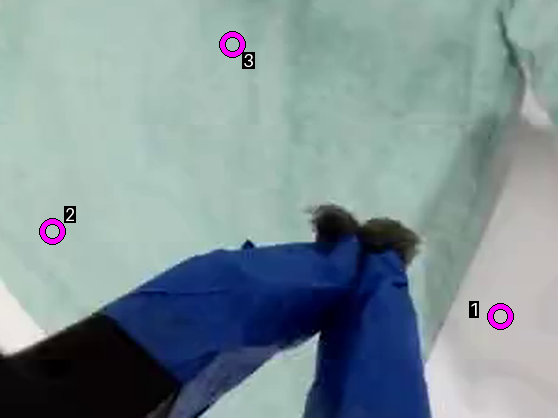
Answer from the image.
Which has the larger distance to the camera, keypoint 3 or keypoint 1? keypoint 3
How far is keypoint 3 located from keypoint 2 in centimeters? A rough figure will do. approx. 14 cm
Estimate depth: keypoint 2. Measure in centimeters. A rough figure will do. approx. 42 cm
